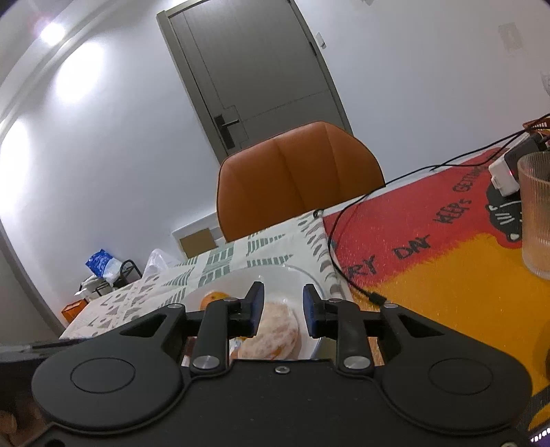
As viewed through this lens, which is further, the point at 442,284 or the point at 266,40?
the point at 266,40

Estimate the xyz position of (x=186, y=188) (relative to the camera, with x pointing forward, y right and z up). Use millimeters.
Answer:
(1659, -656, 266)

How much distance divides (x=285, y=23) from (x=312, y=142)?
1236mm

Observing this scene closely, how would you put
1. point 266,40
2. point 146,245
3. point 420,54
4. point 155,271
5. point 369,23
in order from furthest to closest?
point 146,245
point 155,271
point 266,40
point 369,23
point 420,54

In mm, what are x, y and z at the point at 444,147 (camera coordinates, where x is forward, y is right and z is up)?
(730, 559, 276)

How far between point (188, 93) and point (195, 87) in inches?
2.15

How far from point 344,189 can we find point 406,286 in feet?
1.72

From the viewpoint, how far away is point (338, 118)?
155.7cm

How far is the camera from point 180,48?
1.31 metres

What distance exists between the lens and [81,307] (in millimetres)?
1784

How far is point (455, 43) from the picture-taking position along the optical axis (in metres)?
0.41

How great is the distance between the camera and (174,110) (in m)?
1.47

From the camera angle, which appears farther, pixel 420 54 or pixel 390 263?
pixel 420 54

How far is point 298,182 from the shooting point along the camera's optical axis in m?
0.76

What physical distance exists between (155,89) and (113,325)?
160.0cm

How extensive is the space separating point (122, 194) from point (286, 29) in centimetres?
164.2

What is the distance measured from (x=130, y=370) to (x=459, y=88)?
0.81 m

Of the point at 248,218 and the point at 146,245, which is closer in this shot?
the point at 248,218

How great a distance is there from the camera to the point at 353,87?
1.23 m

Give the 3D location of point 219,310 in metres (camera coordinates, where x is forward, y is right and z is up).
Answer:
(0.087, -0.023, -0.030)

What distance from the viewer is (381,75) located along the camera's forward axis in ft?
2.91

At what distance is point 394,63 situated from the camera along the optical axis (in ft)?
2.45

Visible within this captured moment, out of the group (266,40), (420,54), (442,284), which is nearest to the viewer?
(442,284)
